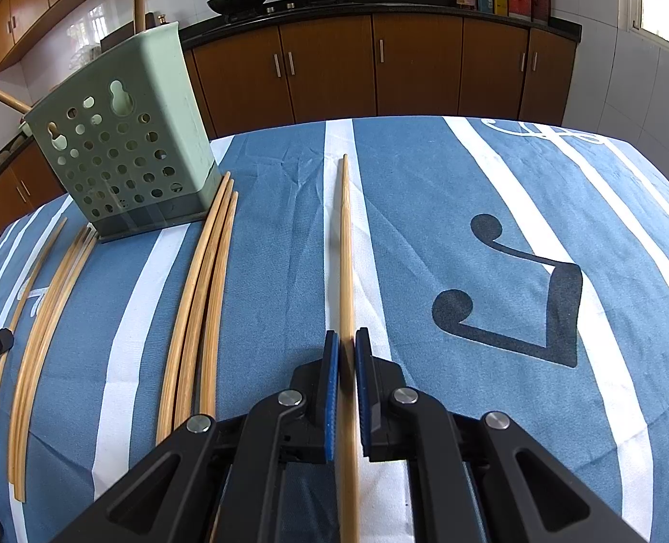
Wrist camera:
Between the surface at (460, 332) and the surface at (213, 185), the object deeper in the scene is the surface at (213, 185).
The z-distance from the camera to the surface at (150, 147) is 15.8 cm.
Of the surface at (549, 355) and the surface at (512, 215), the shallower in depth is the surface at (549, 355).
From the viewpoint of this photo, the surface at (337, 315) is 14.6 cm away.
